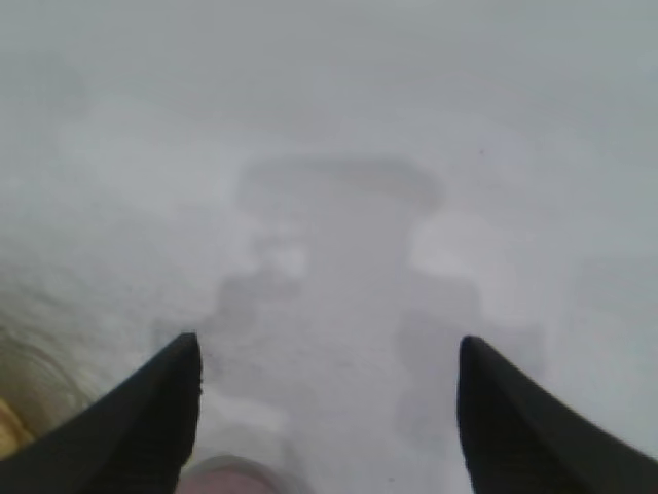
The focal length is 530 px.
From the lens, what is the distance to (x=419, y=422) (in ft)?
0.707

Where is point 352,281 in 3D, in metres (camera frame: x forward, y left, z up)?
(0.219, -0.009, -0.019)

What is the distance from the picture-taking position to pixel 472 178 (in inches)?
8.57

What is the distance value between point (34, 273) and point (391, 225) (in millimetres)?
155

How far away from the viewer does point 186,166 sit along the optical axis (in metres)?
0.227

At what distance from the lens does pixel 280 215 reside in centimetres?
22.3

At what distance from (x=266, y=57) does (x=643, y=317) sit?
18.9cm

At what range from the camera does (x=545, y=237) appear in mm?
215

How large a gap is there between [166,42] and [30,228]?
0.328 ft

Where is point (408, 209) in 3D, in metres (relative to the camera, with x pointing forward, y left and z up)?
(0.219, -0.032, 0.011)

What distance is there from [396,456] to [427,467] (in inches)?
0.52

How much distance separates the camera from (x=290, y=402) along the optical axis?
0.219 metres

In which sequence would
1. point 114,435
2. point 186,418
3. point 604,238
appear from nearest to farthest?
point 114,435 → point 186,418 → point 604,238

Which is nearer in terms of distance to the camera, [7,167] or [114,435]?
[114,435]

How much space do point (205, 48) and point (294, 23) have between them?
0.132ft

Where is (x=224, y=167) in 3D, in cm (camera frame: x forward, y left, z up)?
(22.6, 4.6, 3.0)

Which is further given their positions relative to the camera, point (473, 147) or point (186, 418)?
point (473, 147)

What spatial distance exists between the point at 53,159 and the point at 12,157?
18mm

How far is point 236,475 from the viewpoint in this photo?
218 millimetres

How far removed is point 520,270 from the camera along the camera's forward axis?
0.705 feet

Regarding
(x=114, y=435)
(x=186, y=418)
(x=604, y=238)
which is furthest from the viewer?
(x=604, y=238)

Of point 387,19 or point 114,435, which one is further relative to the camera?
point 387,19

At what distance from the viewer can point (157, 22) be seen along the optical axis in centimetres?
23.0
